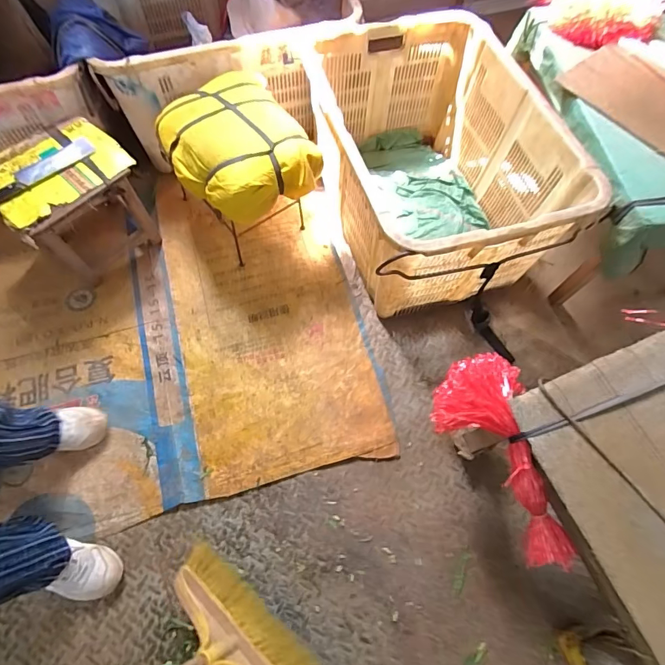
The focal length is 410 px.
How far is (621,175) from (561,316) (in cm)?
36.4

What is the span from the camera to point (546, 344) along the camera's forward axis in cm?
101.7

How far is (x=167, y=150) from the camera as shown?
90.4 centimetres

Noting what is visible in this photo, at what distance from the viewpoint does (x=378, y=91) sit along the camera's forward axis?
109.8 centimetres

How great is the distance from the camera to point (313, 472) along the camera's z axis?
896mm

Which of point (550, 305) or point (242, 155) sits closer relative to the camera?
point (242, 155)

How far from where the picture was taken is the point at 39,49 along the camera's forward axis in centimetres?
99.5

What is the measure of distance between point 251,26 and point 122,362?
92.5cm

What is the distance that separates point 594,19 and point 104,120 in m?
1.14

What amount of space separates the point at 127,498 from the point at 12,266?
67.7 centimetres

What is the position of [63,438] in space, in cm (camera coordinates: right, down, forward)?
(-55.7, 21.9, 84.0)

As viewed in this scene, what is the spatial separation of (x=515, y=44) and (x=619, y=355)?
33.27 inches

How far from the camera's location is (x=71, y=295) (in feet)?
3.35

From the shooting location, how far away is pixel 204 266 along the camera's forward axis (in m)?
1.09

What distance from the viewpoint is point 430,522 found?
33.81 inches

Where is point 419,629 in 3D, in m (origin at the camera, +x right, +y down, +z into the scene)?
(0.164, 0.559, 0.787)

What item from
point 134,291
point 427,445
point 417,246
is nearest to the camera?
point 417,246

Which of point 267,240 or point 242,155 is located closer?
point 242,155

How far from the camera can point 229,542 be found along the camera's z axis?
2.744 ft

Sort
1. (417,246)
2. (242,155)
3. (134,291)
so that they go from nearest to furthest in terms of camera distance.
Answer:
(417,246), (242,155), (134,291)

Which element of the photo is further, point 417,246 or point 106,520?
point 106,520

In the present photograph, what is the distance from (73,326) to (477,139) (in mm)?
1144

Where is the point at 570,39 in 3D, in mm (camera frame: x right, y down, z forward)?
(537, -663, 943)
